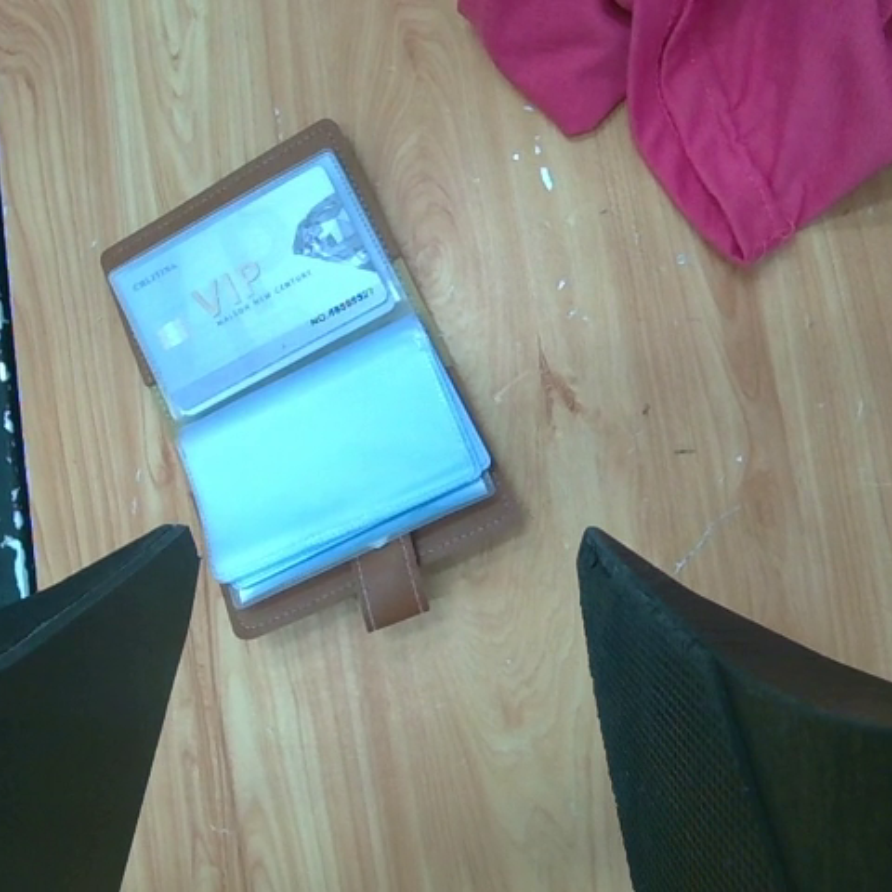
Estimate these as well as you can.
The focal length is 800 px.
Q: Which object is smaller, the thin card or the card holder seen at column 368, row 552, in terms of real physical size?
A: the thin card
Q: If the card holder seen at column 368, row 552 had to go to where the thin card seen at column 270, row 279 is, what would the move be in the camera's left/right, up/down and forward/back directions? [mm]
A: 36 mm to the left, 93 mm up, 22 mm forward
